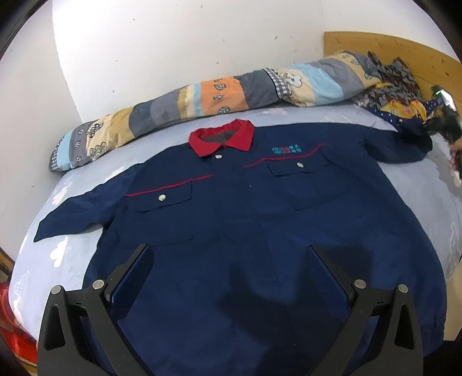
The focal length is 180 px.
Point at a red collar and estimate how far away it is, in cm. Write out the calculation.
Pixel: (222, 137)
Opposite edges: (188, 142), (254, 134)
Size in pixels = √((254 - 188)² + (142 - 134)²) = 66 px
Actual size ≈ 18.4 cm
Depth = focal length · actual size / size in pixels = 180 · 18.4 / 66 = 50.2 cm
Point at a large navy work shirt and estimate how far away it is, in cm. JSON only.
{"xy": [245, 219], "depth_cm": 26.8}
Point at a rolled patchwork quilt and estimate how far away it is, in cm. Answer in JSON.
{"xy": [201, 98], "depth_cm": 62.8}
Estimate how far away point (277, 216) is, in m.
0.262
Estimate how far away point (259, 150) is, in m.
0.402
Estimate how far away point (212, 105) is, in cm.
63.6
